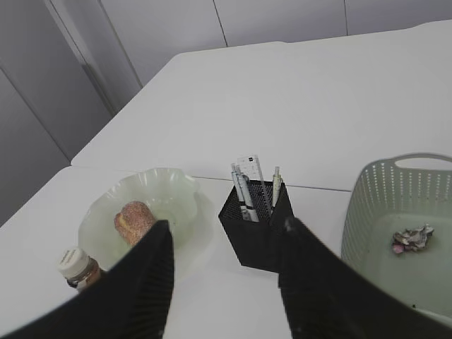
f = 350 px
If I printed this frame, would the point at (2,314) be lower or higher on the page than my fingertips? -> lower
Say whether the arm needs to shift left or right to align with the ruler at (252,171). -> right
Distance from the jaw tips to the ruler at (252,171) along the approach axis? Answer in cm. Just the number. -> 32.3
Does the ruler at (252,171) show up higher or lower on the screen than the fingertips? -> higher
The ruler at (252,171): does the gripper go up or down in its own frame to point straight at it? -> down
